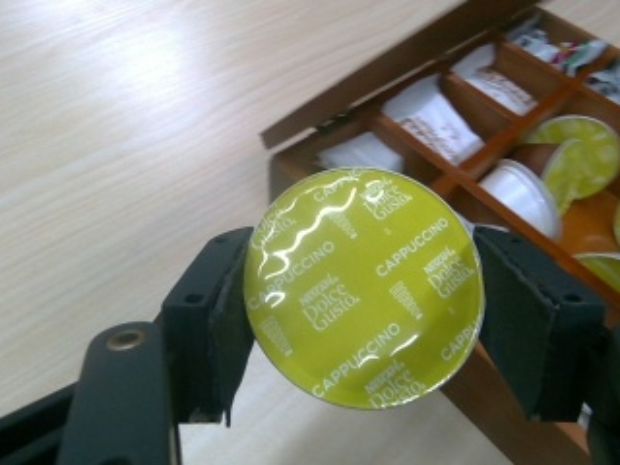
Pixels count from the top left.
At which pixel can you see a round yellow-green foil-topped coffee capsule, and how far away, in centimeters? (363, 287), 8.0 centimeters
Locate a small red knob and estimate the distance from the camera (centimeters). The camera can't see the small red knob from here.
